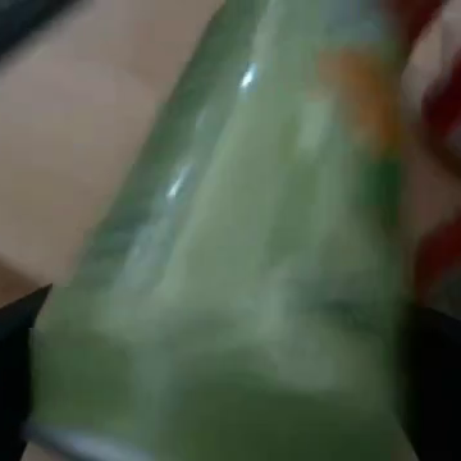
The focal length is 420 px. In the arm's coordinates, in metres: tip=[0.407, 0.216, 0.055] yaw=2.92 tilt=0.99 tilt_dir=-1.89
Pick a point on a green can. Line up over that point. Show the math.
Green can: pixel (252, 243)
Where the gripper would land: (216, 306)
Error right in the image ≈ 0.000 m
Error up in the image ≈ -0.003 m
Image right, in the arm's axes = (cos(yaw), sin(yaw)) = (cos(2.92), sin(2.92)) = (-0.976, 0.220)
Image up, in the arm's axes = (-sin(yaw), cos(yaw)) = (-0.220, -0.976)
Move = error right * image right + error up * image up = 0.000 * (-0.976, 0.220) + (-0.003) * (-0.220, -0.976) = (0.001, 0.003) m
Goal = tip + move = (0.407, 0.216) + (0.001, 0.003) = (0.408, 0.219) m
Length of the move = sqrt(0.001^2 + 0.003^2) = 0.003 m
Lined up before moving (within 0.02 m)? 0.003 < 0.02, so yes
